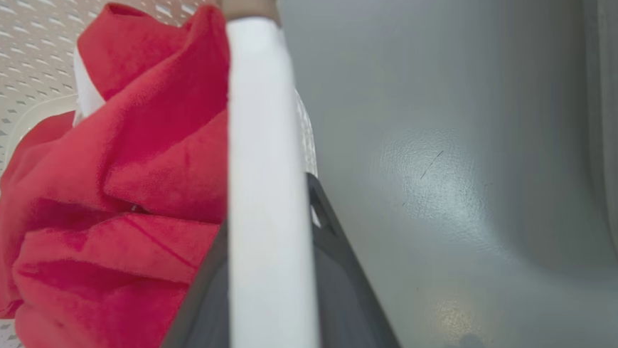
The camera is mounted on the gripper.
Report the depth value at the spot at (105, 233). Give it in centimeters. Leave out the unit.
11.9
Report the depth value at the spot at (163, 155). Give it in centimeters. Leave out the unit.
11.9
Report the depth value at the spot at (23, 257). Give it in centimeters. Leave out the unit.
12.2
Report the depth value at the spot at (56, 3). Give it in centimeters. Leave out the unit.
17.5
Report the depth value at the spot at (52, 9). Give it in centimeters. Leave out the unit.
17.8
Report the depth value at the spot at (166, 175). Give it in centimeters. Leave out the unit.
11.6
